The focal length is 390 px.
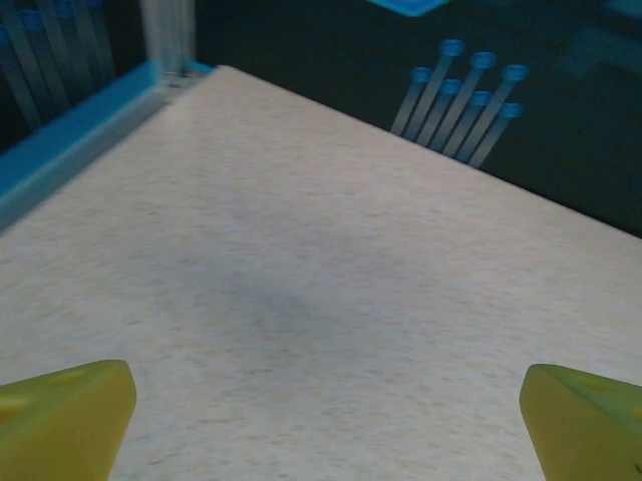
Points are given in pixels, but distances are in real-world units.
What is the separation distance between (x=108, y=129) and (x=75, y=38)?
9.1 cm

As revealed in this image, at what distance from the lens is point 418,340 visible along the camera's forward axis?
13.06 inches

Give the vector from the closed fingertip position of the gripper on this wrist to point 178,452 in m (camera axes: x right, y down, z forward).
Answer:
(-0.091, 0.100, 0.150)

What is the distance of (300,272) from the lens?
0.35 metres

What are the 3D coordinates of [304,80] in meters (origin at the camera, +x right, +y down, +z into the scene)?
(-0.022, -0.208, 0.508)

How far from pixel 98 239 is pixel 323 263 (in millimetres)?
193

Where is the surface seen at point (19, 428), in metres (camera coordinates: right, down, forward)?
(-0.048, 0.030, 0.062)

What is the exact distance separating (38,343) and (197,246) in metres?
0.13

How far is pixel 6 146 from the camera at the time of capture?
364 millimetres

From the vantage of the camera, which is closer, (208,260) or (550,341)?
(208,260)

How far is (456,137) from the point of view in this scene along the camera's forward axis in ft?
1.61

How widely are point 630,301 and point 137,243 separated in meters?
0.50

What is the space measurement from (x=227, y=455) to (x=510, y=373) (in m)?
0.24

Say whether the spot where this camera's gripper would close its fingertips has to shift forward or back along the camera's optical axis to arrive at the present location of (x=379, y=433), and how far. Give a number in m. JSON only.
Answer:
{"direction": "forward", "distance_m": 0.184}

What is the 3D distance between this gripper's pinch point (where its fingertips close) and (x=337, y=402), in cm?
21.0

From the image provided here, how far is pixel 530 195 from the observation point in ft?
1.64

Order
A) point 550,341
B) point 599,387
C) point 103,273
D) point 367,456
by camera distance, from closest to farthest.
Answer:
1. point 599,387
2. point 367,456
3. point 103,273
4. point 550,341

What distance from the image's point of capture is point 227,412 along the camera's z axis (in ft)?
0.87

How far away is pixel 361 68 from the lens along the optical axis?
473mm

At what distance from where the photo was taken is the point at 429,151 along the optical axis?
0.51 meters

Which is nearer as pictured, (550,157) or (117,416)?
(117,416)

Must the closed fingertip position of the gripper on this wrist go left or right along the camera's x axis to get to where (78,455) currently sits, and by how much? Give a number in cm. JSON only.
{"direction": "left", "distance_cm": 4.8}

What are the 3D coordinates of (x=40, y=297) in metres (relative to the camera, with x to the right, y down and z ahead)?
(-0.207, 0.042, 0.285)

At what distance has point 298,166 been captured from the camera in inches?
17.16

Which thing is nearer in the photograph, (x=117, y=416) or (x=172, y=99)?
(x=117, y=416)

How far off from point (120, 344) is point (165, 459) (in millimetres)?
85

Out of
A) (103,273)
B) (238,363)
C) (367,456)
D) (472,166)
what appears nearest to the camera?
(367,456)
